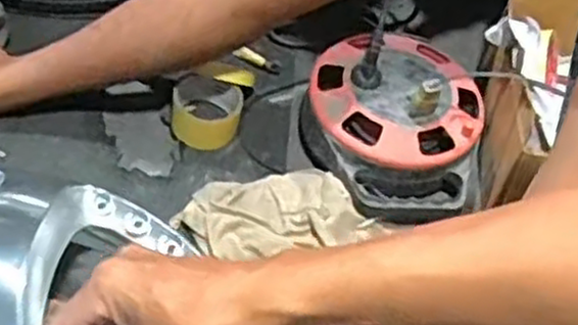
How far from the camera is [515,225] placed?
369mm

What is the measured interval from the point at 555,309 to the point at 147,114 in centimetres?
69.6

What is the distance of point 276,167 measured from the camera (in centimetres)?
93.9

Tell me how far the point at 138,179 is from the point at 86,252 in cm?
26.9

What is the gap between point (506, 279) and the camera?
36.4cm

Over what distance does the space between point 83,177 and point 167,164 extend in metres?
0.100

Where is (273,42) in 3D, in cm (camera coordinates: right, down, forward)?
(-2.2, -16.7, 107.9)

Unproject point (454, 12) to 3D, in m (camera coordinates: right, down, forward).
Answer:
(0.245, -0.221, 1.151)

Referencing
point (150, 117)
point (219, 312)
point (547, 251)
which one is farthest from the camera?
point (150, 117)

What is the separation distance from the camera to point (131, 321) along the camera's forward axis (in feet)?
1.337

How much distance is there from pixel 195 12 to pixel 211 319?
491 mm

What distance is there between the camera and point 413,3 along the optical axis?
1.143m

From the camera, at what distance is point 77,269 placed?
626 millimetres

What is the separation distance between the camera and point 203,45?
0.855m

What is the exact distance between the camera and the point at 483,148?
93.5 centimetres

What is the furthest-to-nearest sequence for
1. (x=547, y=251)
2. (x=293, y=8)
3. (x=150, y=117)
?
(x=150, y=117)
(x=293, y=8)
(x=547, y=251)

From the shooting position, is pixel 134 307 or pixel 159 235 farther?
pixel 159 235

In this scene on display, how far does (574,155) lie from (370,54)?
39.3 cm

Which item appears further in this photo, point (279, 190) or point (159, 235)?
point (279, 190)

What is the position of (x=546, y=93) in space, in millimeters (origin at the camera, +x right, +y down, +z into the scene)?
(261, -70, 791)

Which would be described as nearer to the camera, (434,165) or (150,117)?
(434,165)

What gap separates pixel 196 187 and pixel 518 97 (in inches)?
14.72

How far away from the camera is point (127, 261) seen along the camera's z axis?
0.419 m
